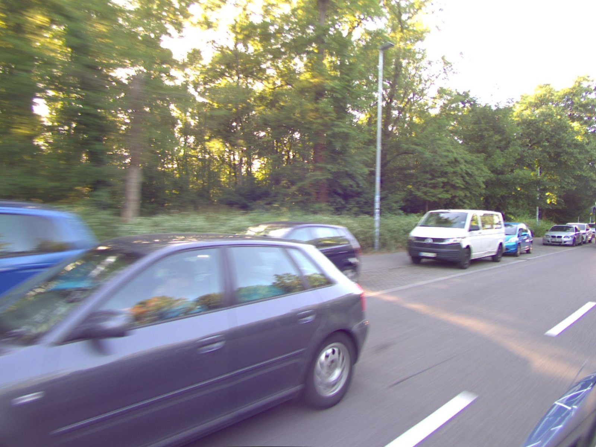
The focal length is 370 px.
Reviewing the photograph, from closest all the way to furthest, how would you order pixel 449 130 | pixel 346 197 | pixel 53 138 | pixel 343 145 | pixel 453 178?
1. pixel 53 138
2. pixel 343 145
3. pixel 346 197
4. pixel 453 178
5. pixel 449 130

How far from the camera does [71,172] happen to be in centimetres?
1088

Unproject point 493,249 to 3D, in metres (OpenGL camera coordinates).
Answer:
(7.13, -0.92, -14.22)

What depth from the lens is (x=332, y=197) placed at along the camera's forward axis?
1917 cm

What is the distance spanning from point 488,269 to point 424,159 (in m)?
11.1

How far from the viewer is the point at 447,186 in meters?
23.3

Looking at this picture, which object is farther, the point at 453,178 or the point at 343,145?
the point at 453,178

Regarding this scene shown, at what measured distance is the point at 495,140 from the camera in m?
25.1

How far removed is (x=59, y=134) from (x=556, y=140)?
111 feet

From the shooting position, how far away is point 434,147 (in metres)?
23.6

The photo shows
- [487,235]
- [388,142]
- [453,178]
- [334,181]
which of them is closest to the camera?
[487,235]

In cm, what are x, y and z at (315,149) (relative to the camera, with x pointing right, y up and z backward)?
(85, 358, -1860)

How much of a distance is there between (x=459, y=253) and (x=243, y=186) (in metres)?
10.4

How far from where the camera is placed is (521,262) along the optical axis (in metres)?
14.6

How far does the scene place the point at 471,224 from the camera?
12810 millimetres

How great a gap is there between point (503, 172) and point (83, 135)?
86.9ft

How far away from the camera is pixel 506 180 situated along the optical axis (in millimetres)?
26558

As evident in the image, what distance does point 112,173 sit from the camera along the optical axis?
11.6m

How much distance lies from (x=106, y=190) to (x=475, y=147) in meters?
22.9

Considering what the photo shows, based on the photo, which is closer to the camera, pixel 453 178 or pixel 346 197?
pixel 346 197

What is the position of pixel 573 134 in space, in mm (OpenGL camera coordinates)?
(21206, 6651, -30266)

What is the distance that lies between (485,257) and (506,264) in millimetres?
2112
